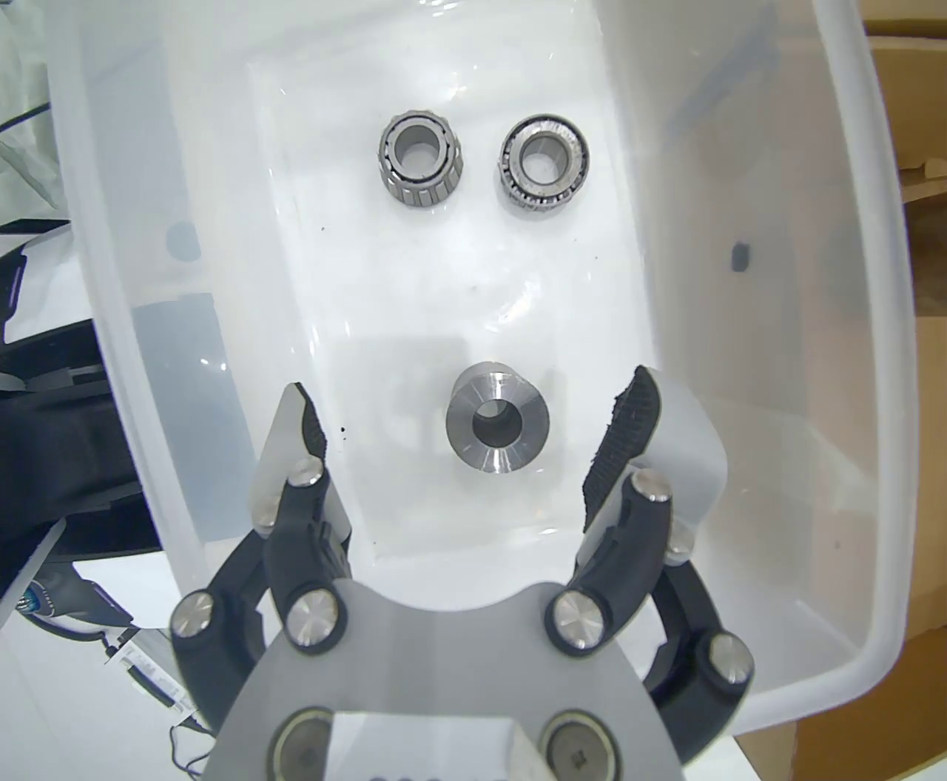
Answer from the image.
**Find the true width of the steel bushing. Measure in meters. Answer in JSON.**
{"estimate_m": 0.040}

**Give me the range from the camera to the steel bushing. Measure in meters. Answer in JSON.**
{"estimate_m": 0.133}

